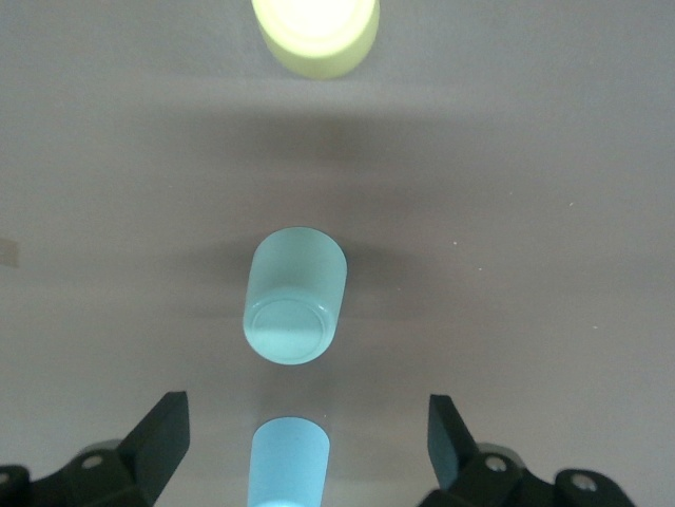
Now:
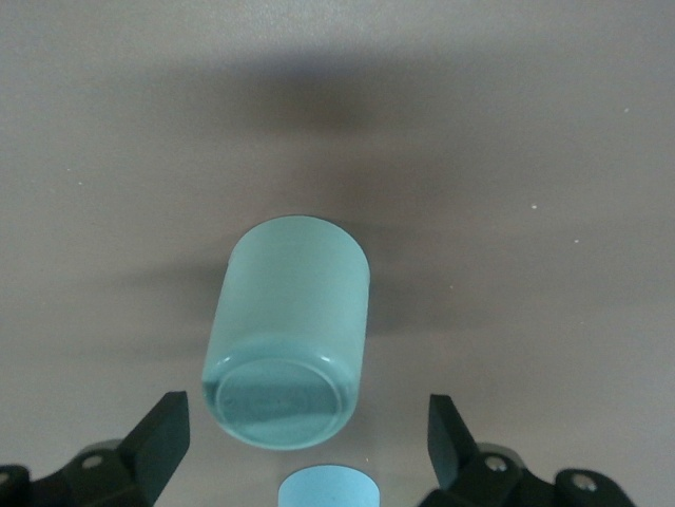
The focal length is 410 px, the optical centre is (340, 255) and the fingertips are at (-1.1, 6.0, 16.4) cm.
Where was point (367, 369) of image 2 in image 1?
[336, 342]
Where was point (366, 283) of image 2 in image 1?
[344, 279]
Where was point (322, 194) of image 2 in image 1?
[321, 214]
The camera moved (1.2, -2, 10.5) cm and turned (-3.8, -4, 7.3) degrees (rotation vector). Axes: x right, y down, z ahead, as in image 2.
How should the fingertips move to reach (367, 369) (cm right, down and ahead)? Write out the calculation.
Same point in image 1: (336, 342)
Lens distortion: small
With the camera's turn undone = (336, 342) rotated by (3.8, 4, -7.3) degrees = (374, 312)
Shift in y = 312 - 369 = -57 px
Pixels from centre = 312 - 255 = 57 px
Depth = (focal length · move down - pixels from centre · move ahead) / shift = (410 · (-2) - 57 · 10.5) / (-57) = (-820 - 598.5) / (-57) = -1418.5 / (-57) = 24.9 cm
Right of the camera = (x - centre x) · depth / focal length = (367 - 340) · 24.9 / 410 = 1.6 cm
Down from the camera = (y - centre y) · depth / focal length = (369 - 255) · 24.9 / 410 = 6.9 cm
Offset = (right, down, depth) - fingertips = (1.6, 6.9, 24.9) - (-1.1, 6.0, 16.4) = (2.7, 0.9, 8.5) cm
Between the fingers? no
